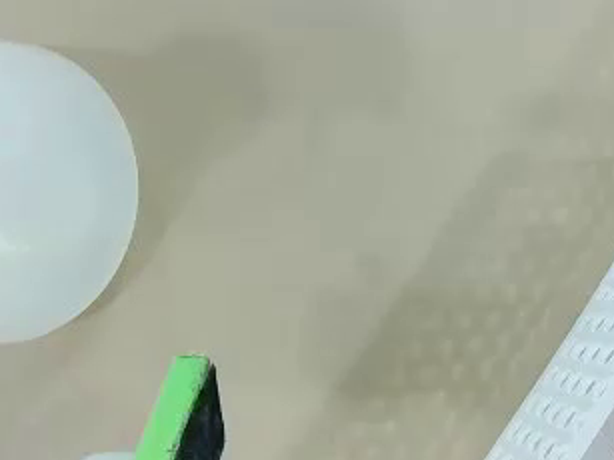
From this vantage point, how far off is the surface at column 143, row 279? about 0.258 meters
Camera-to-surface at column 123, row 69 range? about 0.260 meters
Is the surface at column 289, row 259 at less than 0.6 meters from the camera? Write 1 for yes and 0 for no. 1
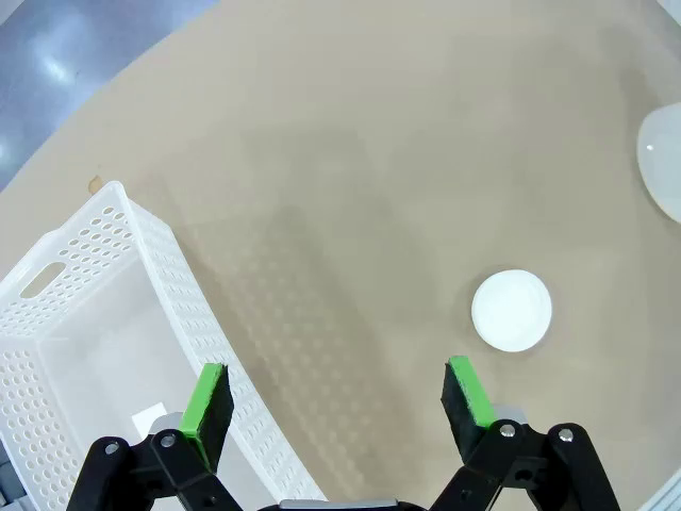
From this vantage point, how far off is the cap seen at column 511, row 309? about 0.230 meters
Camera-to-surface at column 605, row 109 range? about 0.248 meters
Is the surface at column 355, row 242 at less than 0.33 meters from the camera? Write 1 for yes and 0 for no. 1
